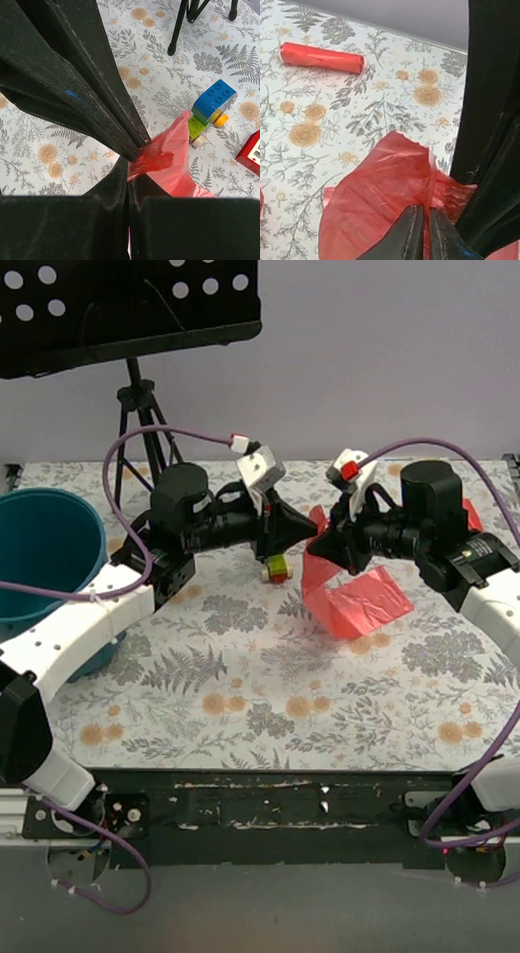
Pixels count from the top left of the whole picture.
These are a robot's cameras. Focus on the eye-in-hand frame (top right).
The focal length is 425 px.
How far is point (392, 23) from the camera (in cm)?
73.5
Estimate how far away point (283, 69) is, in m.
0.62
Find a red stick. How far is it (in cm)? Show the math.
Pixel: (322, 57)
Endpoints: (280, 52), (363, 66)
Size in pixels = sqrt((363 - 280)^2 + (66 - 52)^2) = 84 px
Physical size ≈ 12.0 cm
Distance = focal length * physical size / size in pixels = 425 * 12.0 / 84 = 60.7 cm
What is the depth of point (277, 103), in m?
0.58
